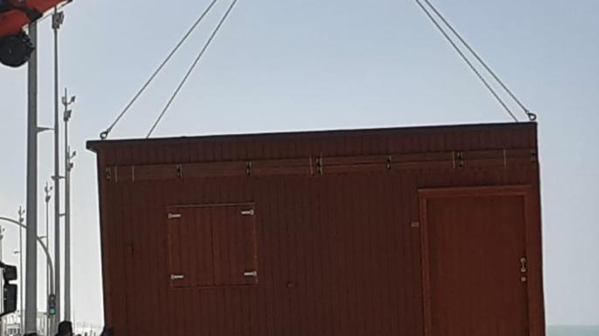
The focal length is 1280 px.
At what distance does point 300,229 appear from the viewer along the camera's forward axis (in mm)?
15326

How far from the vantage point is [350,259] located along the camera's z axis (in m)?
15.4

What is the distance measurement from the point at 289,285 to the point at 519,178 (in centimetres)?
302

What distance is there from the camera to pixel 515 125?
605 inches

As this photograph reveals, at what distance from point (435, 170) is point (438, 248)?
0.94 m

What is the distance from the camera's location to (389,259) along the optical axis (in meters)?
15.4

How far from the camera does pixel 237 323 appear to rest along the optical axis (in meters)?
15.3

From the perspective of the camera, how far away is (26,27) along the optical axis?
56.8ft

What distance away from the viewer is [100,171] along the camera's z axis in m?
15.5

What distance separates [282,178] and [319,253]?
1005 mm

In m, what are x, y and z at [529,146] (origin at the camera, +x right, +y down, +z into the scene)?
(2.74, -0.25, 15.35)

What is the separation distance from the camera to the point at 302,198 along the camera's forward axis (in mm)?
15355

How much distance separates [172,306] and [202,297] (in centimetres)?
38

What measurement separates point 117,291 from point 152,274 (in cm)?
45

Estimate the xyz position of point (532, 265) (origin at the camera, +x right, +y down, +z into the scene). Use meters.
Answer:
(2.78, 1.17, 15.32)

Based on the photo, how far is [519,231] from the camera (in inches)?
603

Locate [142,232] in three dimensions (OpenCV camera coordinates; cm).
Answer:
(-188, 78, 1534)

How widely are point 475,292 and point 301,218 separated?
2260 millimetres
